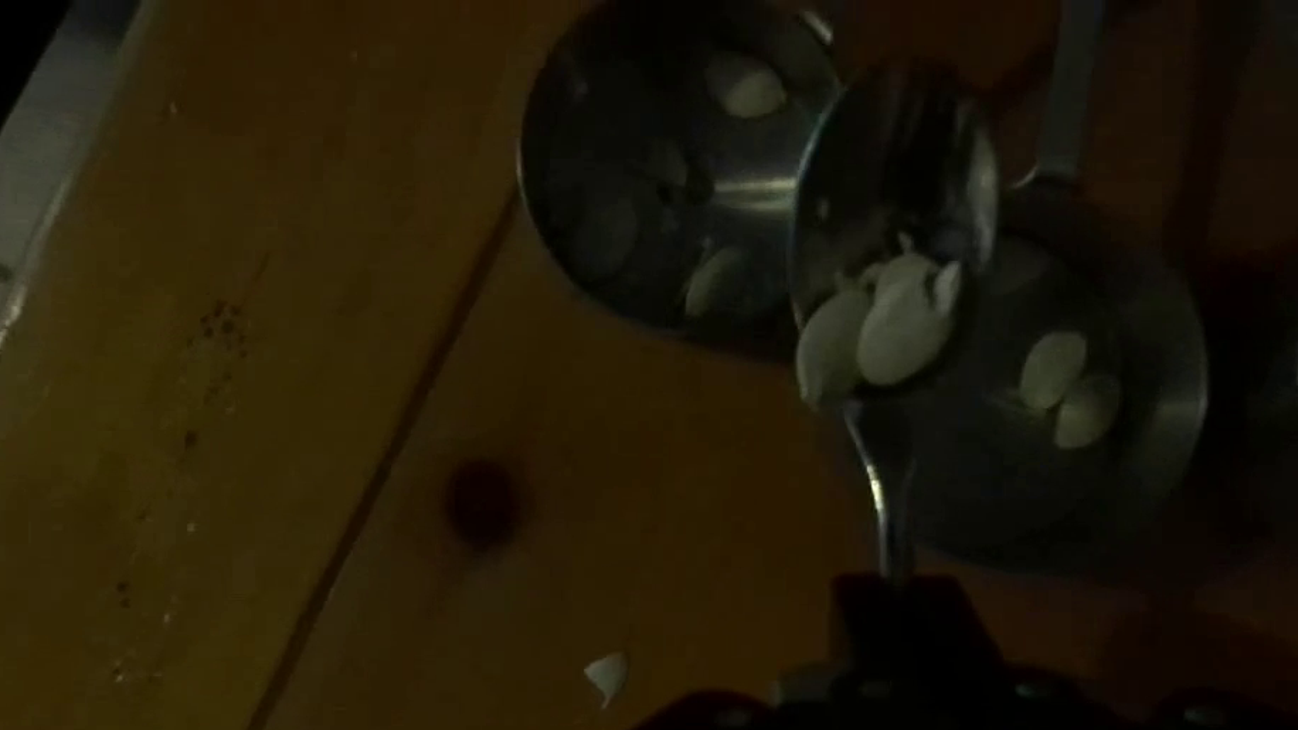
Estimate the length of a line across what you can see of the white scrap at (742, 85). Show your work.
Actual span ≈ 1.6 cm
Edges: (707, 85), (784, 85)
Span in the image = 784 − 707 = 77 px
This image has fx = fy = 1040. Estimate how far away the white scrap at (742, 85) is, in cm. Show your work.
Depth = focal length × actual span / span in the image = 1040 × 1.6 / 77 = 21.6 cm
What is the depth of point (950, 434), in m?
0.224
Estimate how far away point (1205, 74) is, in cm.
22.6
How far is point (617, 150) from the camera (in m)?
0.209
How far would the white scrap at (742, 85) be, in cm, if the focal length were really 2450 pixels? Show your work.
Depth = focal length × actual span / span in the image = 2450 × 1.6 / 77 = 50.9 cm
